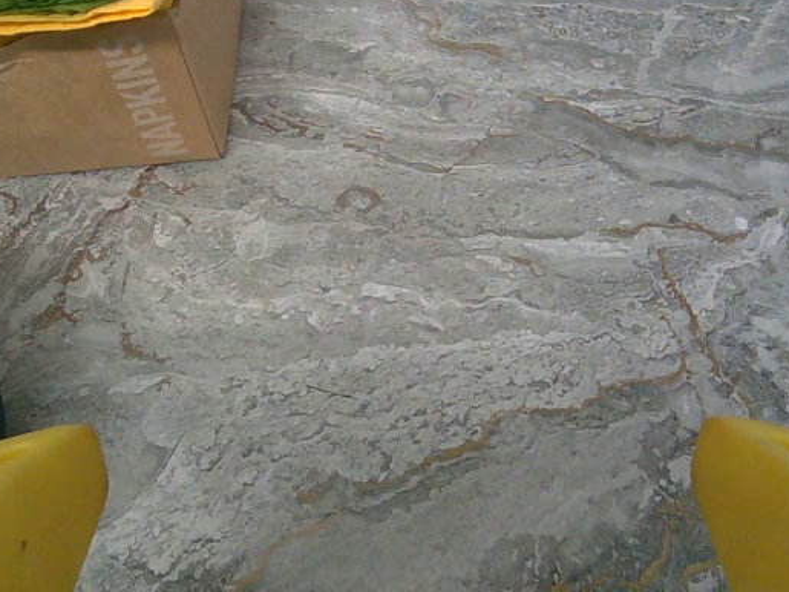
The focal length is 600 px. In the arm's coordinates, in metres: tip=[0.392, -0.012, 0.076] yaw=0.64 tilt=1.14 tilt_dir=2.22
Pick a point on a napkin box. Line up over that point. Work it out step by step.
Napkin box: pixel (71, 39)
Spot straight below the gripper: (404, 539)
Offset right in the image ≈ -0.086 m
Offset up in the image ≈ 0.106 m
Image right, in the arm's axes = (cos(yaw), sin(yaw)) = (cos(0.64), sin(0.64)) = (0.802, 0.597)
Image up, in the arm's axes = (-sin(yaw), cos(yaw)) = (-0.597, 0.802)
Move = offset right × image right + offset up × image up = -0.086 × (0.802, 0.597) + 0.106 × (-0.597, 0.802) = (-0.132, 0.034) m
Goal = tip + move = (0.392, -0.012) + (-0.132, 0.034) = (0.260, 0.022) m
Length of the move = √((-0.132)² + 0.034²) = 0.136 m
Lined up before the move (within 0.02 m)? 0.136 ≥ 0.02, so no
